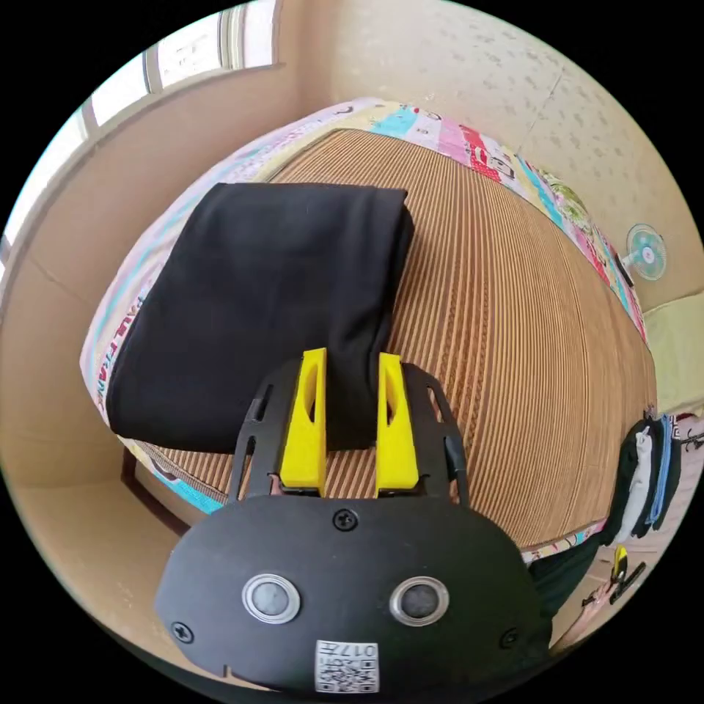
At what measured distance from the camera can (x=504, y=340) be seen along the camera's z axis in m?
0.153

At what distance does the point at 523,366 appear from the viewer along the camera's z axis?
0.147 meters

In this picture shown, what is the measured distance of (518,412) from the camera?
0.448 feet
